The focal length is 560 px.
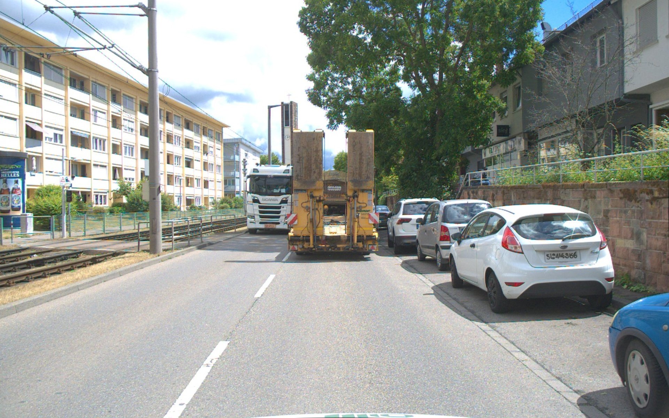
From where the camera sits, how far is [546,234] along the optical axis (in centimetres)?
875

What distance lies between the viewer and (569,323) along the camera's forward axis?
23.4 ft

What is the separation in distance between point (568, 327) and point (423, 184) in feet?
63.2

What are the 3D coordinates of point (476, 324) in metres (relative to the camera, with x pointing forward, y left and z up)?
(7.39, -1.80, -1.49)

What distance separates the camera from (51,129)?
49265mm

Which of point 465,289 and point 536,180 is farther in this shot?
point 536,180

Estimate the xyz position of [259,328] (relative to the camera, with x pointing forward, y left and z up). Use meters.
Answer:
(7.07, 1.01, -1.47)

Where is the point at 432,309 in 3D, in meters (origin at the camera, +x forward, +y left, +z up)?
(8.43, -1.39, -1.49)

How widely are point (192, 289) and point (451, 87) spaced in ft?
57.7

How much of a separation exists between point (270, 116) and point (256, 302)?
40660 mm

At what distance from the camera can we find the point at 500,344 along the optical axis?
21.0 feet

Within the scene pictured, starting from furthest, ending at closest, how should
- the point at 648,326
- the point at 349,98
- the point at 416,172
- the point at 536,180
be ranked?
the point at 349,98
the point at 416,172
the point at 536,180
the point at 648,326

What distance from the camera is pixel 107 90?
5888cm

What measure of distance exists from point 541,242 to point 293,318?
137 inches

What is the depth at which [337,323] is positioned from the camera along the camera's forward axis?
7336mm

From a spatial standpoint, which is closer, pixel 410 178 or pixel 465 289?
pixel 465 289

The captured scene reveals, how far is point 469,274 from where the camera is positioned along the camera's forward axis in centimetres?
952

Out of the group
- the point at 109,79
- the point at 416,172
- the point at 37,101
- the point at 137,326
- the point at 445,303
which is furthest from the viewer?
the point at 109,79

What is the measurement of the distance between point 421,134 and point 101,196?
1680 inches

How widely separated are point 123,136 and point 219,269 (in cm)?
5320

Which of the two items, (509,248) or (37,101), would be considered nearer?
(509,248)

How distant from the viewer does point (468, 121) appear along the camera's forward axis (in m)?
23.9

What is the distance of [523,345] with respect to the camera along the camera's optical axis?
6.28m
